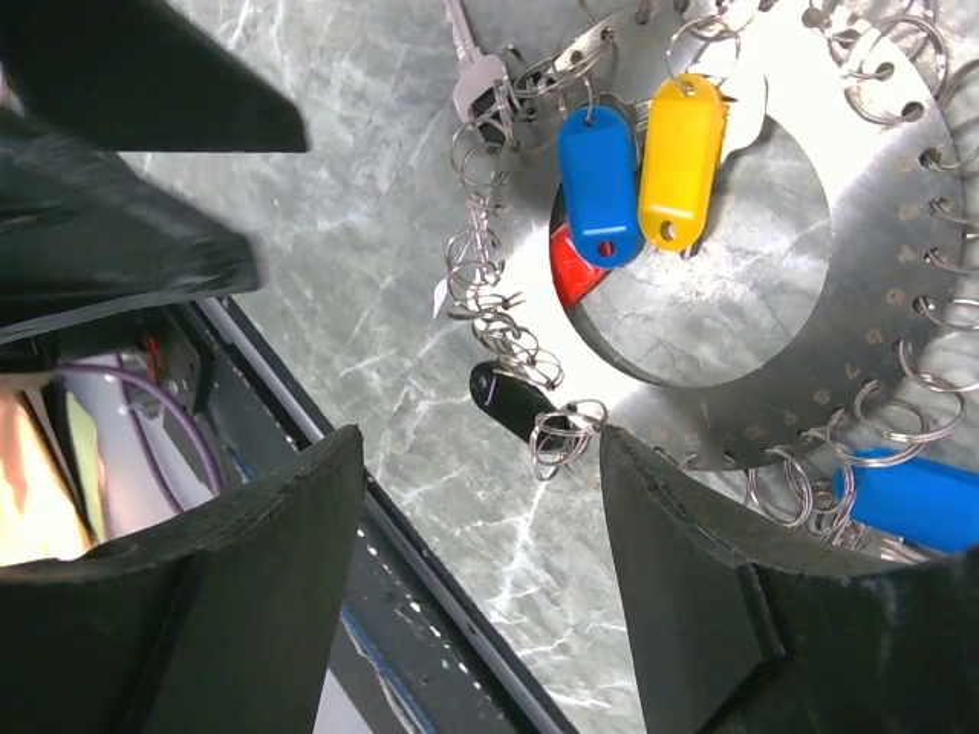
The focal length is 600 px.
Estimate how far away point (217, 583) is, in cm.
7.3
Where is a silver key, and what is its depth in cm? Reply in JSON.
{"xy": [481, 69], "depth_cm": 21.4}
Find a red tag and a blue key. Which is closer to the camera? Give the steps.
Red tag: at (575, 279), depth ≈ 20.5 cm
Blue key: at (597, 149), depth ≈ 18.2 cm
Depths: 18.2 < 20.5
Closer: blue key
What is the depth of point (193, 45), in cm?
15.7
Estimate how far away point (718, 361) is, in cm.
18.3
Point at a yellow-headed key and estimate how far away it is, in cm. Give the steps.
Position in the image: (689, 113)
Edges: (667, 250), (694, 76)
Span in pixels = sqrt((694 - 667)^2 + (250 - 76)^2) = 176 px
True span ≈ 4.8 cm
Distance from the camera = focal length * true span / span in pixels = 600 * 4.8 / 176 = 16.4 cm
